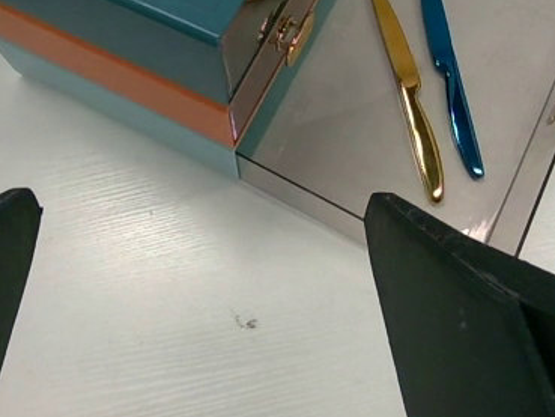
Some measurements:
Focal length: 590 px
> How far does the hand need to go straight ahead to be even with the blue knife seen at (433, 12)? Use centimetres. Round it. Answer in JSON.
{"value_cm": 34}
> Estimate how far from the lens the gold knife seen at (397, 47) is. Use centimetres. Round it. Answer in JSON.
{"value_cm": 51}
> How far should the hand move laterally to line up with the gold knife seen at (397, 47)? Use centimetres. Round it. Answer in JSON. Positive means right.
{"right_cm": 16}
> Which way, and how far, should the hand shift sideways to be centered on the blue knife seen at (433, 12)? Use centimetres. Round it. Answer in JSON. Count right as positive.
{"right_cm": 19}
